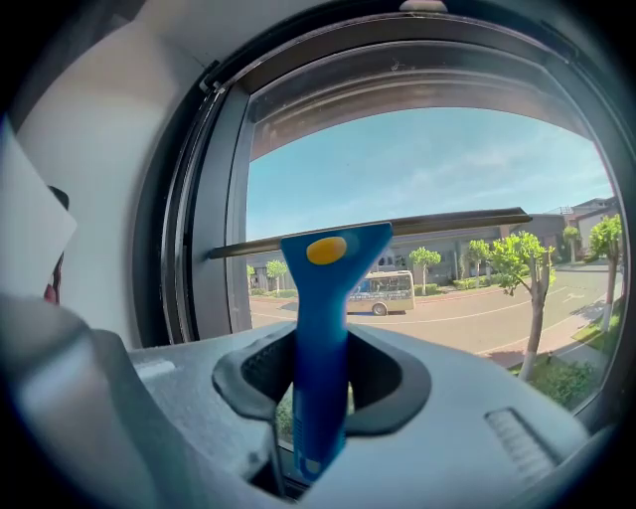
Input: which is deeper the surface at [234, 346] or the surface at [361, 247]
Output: the surface at [361, 247]
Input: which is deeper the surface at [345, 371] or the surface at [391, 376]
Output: the surface at [345, 371]
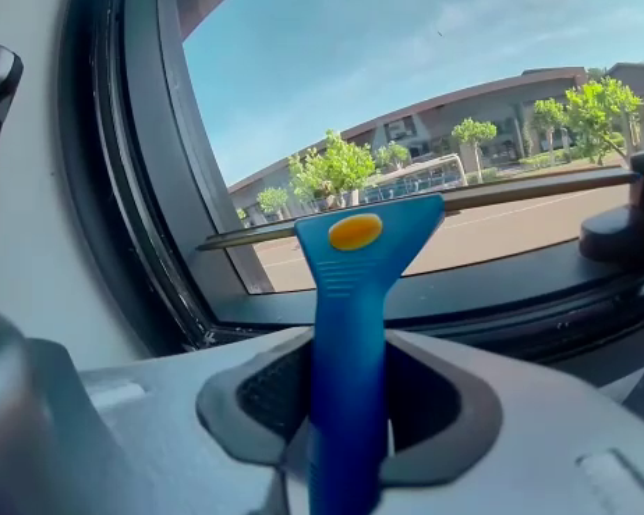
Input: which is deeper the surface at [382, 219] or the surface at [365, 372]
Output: the surface at [382, 219]
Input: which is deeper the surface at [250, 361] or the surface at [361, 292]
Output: the surface at [361, 292]
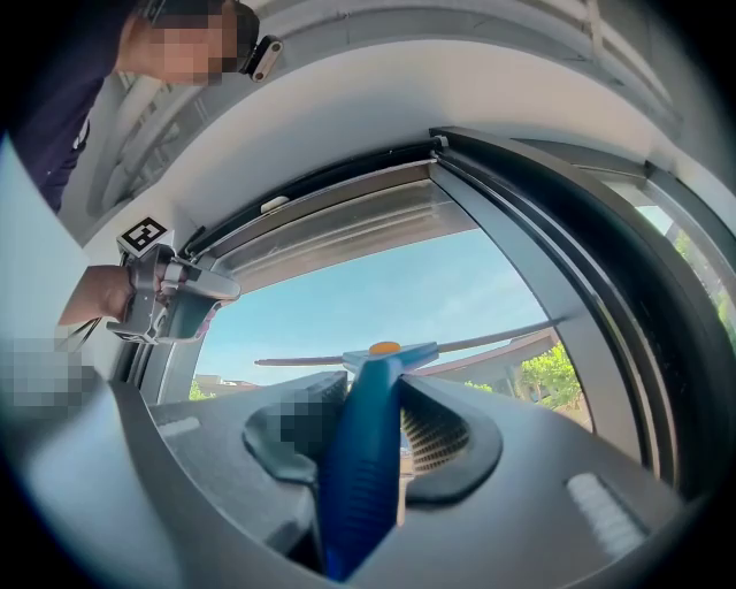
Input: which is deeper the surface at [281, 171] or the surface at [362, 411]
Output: the surface at [281, 171]
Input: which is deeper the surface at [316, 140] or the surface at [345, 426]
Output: the surface at [316, 140]
